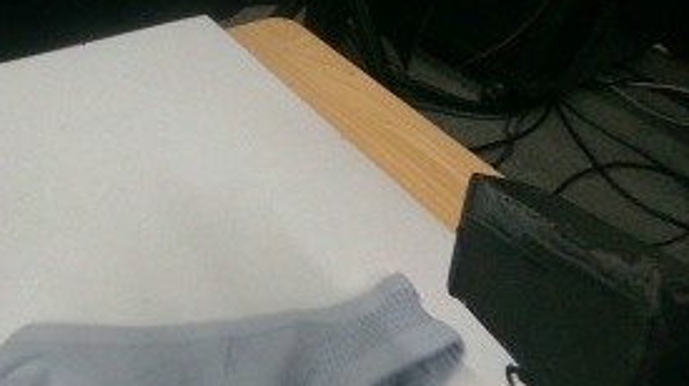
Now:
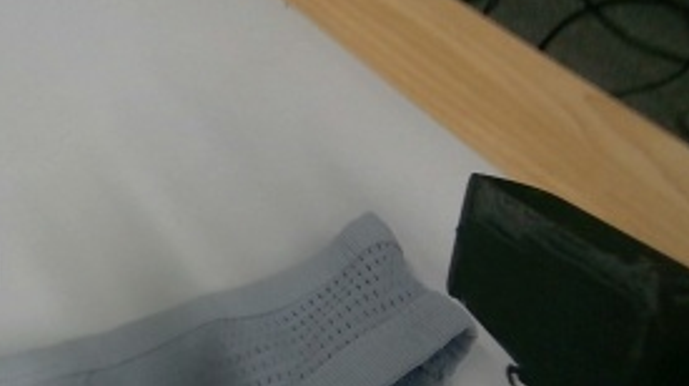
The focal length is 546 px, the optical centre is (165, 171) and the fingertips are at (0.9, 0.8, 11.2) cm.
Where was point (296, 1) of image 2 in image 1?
[347, 136]
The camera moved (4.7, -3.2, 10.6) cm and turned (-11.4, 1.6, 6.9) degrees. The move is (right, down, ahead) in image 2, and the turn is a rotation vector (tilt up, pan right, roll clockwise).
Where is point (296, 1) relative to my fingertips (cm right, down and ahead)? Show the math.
In image 1: (347, 136)
Lens distortion: small
Without the rotation = (347, 136) rotated by (11.4, -1.6, -6.9) degrees = (324, 3)
Parallax in x = 324 - 296 = 28 px
Pixels from centre = 324 - 165 = 159 px
Depth = (focal length · move right - pixels from centre · move ahead) / parallax = (546 · 4.7 - 159 · 10.6) / 28 = (2566.2 - 1685.4) / 28 = 880.8 / 28 = 31.5 cm
Right of the camera = (x - centre x) · depth / focal length = (296 - 165) · 31.5 / 546 = 7.6 cm
Down from the camera = (y - centre y) · depth / focal length = (1 - 171) · 31.5 / 546 = -9.8 cm
Offset = (right, down, depth) - fingertips = (7.6, -9.8, 31.5) - (0.9, 0.8, 11.2) = (6.7, -10.6, 20.3) cm
Between the fingers? no
